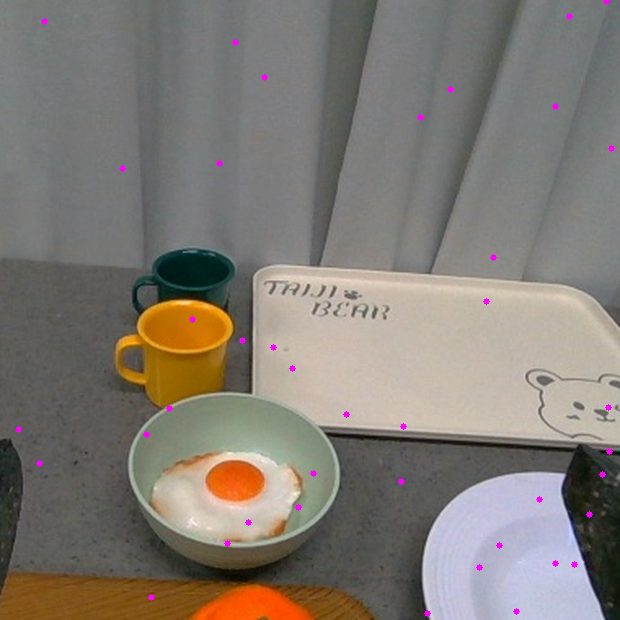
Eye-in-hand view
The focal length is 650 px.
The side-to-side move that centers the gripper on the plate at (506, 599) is 16.1cm right.
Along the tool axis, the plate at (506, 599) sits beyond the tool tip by 18.6cm.
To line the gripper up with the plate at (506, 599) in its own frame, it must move 26.6cm down.
